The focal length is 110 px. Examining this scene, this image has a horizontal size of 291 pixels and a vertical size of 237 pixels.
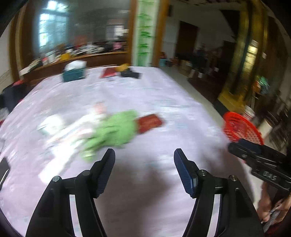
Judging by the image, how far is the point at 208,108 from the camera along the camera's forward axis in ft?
6.234

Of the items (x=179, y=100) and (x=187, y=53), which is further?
(x=187, y=53)

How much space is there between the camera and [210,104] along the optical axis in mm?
2061

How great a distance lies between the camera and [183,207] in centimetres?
13.9

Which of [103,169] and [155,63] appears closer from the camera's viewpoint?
[103,169]

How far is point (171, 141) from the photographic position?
0.254 m

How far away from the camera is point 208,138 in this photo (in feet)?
0.859

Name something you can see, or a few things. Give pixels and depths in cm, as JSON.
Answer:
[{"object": "red packet", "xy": [150, 122], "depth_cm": 25.6}, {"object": "crumpled green wrapper", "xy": [116, 130], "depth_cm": 20.6}, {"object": "cluttered wooden counter", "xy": [82, 56], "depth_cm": 69.2}, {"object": "teal tissue box", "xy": [73, 75], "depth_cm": 47.2}, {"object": "red booklet", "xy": [109, 73], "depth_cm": 54.2}, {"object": "table", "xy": [164, 94], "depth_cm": 42.3}]

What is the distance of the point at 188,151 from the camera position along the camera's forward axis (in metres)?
0.231

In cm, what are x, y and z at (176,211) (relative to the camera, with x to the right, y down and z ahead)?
(5.3, 14.8, 13.4)

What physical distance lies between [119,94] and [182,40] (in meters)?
4.802

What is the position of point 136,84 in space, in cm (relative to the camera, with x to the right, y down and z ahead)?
(-3.4, -16.1, 47.7)

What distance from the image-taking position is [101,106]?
8.16 inches

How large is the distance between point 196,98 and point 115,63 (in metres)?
1.874

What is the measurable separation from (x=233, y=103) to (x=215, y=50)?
5.764 ft

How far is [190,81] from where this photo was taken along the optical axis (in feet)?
9.218

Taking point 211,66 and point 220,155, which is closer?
point 220,155

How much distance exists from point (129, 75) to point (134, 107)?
27.9cm
